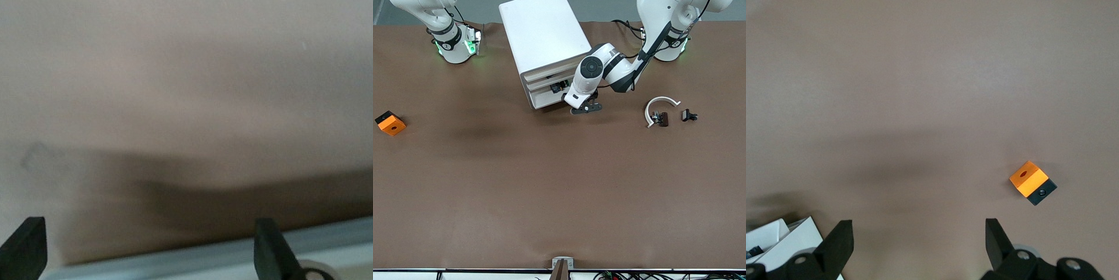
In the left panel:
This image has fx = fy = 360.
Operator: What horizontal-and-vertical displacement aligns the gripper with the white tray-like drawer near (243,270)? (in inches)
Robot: 2.0 right, 1.5 down
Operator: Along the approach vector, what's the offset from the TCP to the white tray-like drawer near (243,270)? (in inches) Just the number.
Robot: 1.4
